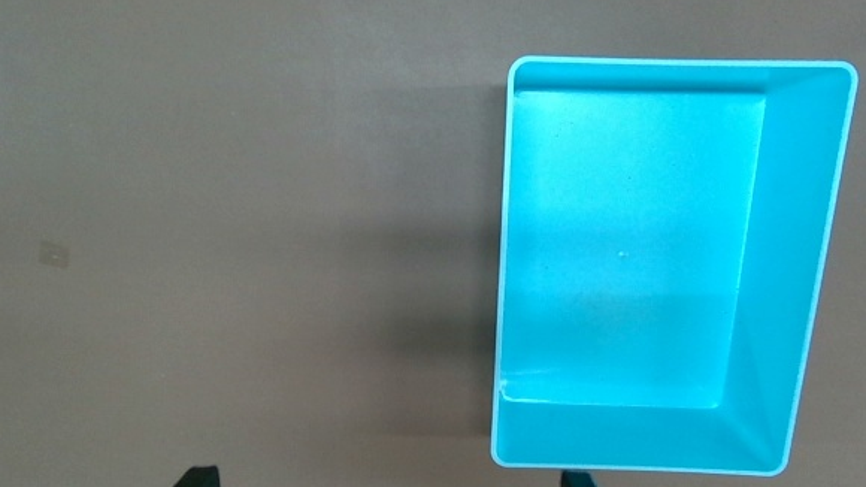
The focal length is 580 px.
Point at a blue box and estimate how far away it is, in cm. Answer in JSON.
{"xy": [671, 184], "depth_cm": 51.2}
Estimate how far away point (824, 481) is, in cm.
57.3
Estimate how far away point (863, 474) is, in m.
0.569
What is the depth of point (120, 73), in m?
0.510
